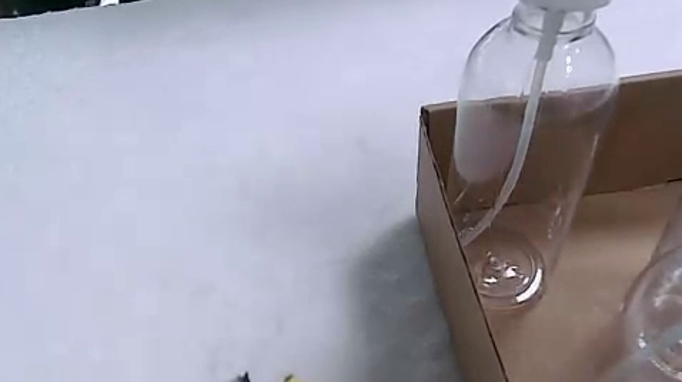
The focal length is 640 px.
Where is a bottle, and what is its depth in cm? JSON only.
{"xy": [540, 80], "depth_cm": 16.6}
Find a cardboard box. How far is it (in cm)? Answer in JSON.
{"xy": [520, 361], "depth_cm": 21.3}
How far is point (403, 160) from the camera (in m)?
0.280
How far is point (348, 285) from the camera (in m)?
0.242
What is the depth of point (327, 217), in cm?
26.5
